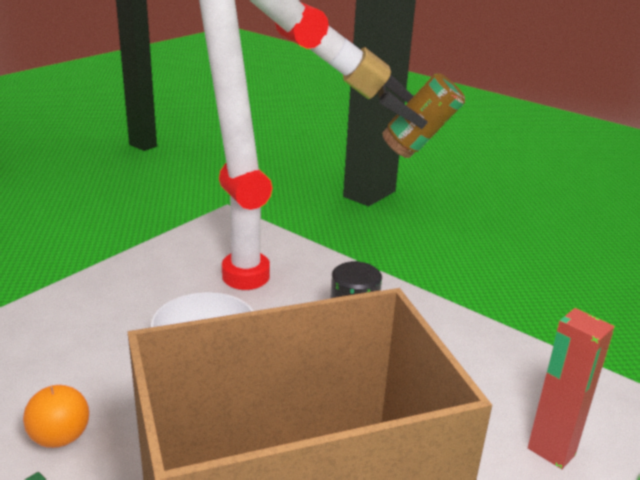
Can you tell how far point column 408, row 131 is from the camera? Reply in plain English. Approximately 1.230 metres.
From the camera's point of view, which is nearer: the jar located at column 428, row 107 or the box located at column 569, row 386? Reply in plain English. The box is closer.
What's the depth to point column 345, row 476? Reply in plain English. About 0.627 metres.
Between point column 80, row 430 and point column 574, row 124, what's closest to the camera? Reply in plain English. Point column 80, row 430 is nearer the lens.
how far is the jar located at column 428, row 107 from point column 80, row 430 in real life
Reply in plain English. Straight line: 0.738 metres.
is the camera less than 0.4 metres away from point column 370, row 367 No
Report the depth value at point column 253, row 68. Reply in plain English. Estimated at 5.537 metres.
